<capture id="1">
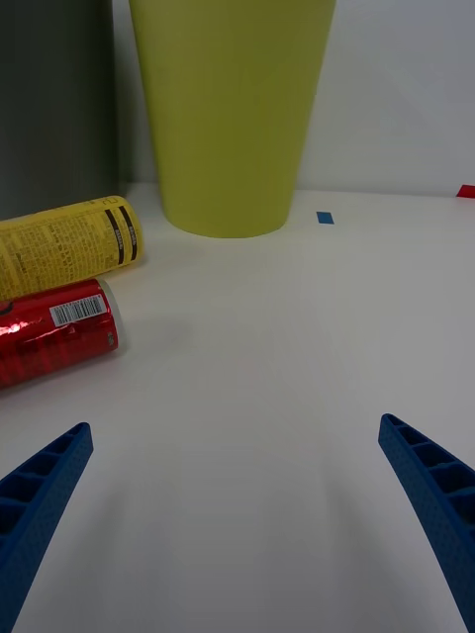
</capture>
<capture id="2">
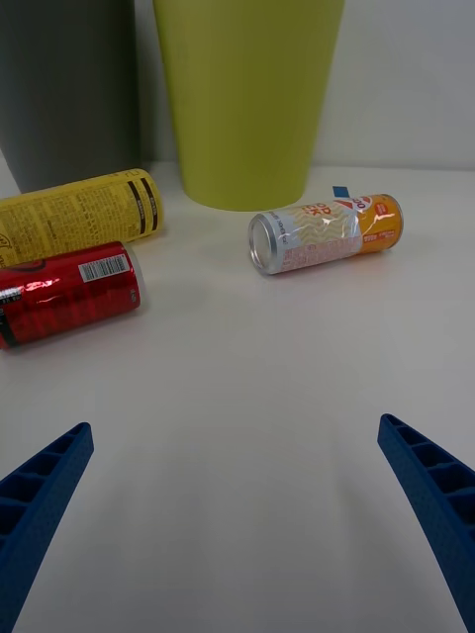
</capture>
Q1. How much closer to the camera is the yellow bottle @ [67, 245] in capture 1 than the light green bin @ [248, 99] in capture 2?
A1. 56 mm

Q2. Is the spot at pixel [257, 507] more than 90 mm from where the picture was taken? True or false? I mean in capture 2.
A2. true

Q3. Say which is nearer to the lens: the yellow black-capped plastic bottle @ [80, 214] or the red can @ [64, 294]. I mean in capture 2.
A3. the red can

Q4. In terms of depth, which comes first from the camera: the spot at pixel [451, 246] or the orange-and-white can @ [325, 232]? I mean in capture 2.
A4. the orange-and-white can @ [325, 232]

